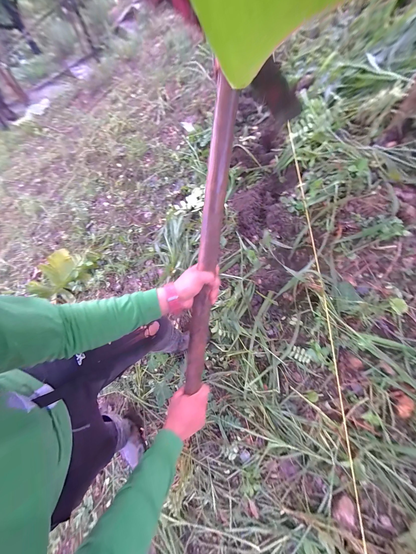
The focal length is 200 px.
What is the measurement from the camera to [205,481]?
83.2 centimetres

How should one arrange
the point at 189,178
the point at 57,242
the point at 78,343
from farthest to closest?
the point at 57,242 → the point at 189,178 → the point at 78,343

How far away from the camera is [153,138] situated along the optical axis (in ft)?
5.166

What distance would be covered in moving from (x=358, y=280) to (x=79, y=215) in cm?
206.0

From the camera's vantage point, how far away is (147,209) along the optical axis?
1.357 m

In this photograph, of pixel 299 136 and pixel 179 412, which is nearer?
pixel 179 412

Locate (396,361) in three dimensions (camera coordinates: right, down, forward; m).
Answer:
(0.657, 0.294, 0.684)

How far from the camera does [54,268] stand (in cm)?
149.8

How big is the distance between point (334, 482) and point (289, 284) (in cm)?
69.8

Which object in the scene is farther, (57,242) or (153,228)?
(57,242)

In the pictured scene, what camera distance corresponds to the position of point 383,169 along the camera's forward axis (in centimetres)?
81.6

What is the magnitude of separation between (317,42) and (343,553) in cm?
236.4

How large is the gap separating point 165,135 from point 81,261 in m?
1.182

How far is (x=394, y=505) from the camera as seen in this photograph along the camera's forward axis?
0.610 metres

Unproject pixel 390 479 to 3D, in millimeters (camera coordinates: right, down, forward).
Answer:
(597, 663, 640)

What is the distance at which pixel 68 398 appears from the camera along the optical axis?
1.402 feet

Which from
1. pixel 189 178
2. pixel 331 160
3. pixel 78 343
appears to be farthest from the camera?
pixel 189 178

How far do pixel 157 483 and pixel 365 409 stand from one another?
2.270 ft

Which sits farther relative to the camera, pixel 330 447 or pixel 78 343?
pixel 330 447

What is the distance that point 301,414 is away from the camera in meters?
0.758

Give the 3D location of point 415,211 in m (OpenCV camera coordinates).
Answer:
(0.785, -0.247, 0.740)

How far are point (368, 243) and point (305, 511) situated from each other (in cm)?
99.5

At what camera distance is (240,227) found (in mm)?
1016
